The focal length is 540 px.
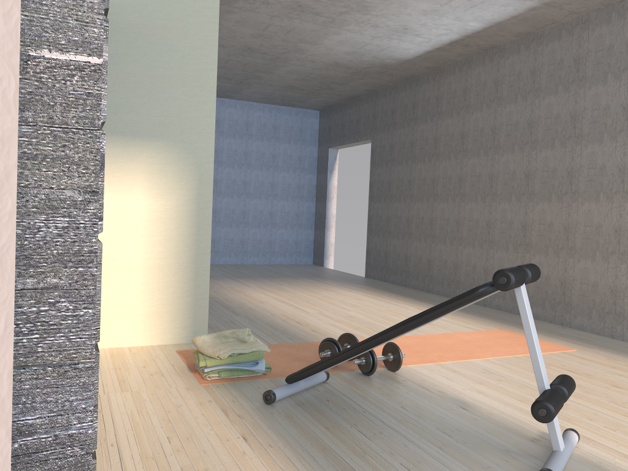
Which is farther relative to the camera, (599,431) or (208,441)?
(599,431)

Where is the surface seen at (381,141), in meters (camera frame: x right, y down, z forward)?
(0.97, -1.35, 7.83)

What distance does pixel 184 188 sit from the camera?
365 centimetres

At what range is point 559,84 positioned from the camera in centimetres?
501

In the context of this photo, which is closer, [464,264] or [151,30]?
[151,30]

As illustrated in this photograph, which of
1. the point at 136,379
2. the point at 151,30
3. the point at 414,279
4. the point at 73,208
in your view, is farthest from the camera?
the point at 414,279

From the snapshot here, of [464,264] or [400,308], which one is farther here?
[464,264]

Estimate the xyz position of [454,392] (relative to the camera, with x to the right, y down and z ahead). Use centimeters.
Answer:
(75, 84, 290)

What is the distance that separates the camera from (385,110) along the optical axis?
7742 mm

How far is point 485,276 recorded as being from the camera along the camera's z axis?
230 inches

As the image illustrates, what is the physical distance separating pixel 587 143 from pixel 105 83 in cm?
492

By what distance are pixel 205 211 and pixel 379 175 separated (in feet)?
14.9

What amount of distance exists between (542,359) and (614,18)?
3.68 meters

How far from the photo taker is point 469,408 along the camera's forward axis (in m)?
2.66

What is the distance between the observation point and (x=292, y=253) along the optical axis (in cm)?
970

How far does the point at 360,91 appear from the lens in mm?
8114

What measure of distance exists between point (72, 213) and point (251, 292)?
557 centimetres

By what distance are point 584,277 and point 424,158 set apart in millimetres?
2716

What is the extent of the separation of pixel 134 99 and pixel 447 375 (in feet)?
8.51

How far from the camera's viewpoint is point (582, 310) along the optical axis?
4.73 meters

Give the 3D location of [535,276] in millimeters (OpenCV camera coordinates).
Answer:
(907, 167, 2231)

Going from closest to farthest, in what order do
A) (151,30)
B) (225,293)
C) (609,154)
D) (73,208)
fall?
(73,208), (151,30), (609,154), (225,293)

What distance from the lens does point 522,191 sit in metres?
5.39
